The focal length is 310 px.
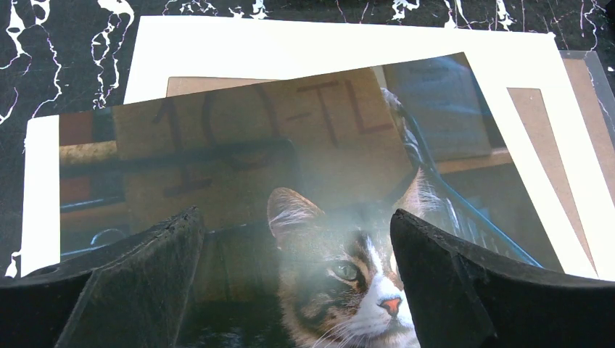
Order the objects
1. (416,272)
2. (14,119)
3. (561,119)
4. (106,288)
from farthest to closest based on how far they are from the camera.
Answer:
(561,119)
(14,119)
(416,272)
(106,288)

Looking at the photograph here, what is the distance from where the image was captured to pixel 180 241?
121 millimetres

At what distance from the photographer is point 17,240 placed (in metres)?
0.161

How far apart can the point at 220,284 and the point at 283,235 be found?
0.041m

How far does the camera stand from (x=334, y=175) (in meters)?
0.184

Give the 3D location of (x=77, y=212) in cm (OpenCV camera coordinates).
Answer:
(-12.2, 1.9, 16.8)

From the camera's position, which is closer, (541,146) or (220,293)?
(220,293)

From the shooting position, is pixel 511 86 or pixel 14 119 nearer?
pixel 14 119

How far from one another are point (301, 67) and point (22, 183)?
0.576ft

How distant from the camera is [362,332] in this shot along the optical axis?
158 mm

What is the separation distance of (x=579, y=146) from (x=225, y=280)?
238 millimetres

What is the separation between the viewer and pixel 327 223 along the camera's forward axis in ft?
0.573

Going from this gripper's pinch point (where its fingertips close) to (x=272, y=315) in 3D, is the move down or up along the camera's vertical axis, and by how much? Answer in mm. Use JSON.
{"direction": "down", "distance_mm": 52}

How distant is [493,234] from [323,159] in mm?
107

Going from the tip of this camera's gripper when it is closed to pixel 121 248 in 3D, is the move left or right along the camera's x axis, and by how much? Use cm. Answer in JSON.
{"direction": "left", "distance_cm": 5.2}

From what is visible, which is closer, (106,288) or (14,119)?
(106,288)

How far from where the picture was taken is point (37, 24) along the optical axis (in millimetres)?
206

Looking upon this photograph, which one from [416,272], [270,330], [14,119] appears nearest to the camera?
[416,272]

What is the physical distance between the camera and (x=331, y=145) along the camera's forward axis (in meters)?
0.191

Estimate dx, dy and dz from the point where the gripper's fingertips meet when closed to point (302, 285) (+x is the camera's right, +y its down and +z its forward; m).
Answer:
(0.003, 0.039, 0.014)

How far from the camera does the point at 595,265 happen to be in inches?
7.03

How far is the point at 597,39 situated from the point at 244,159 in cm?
28.5

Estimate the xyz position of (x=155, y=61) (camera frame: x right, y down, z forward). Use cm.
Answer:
(-9.5, -7.5, 20.3)

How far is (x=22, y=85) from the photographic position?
191mm

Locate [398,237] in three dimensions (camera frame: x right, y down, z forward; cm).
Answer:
(4.3, 2.7, 14.1)

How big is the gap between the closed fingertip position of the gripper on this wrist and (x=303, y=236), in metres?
0.027

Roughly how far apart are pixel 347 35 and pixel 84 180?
0.191m
